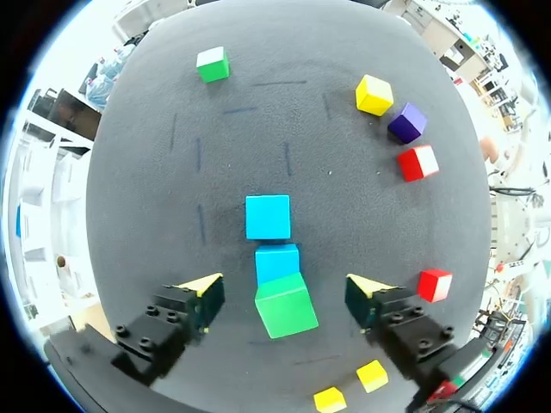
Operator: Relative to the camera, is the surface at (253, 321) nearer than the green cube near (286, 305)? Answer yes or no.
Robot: no
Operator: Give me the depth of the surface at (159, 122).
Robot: approximately 15.4 centimeters
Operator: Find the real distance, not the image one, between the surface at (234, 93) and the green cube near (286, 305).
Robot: approximately 19.6 centimeters
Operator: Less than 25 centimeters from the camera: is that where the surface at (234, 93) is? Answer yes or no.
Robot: yes
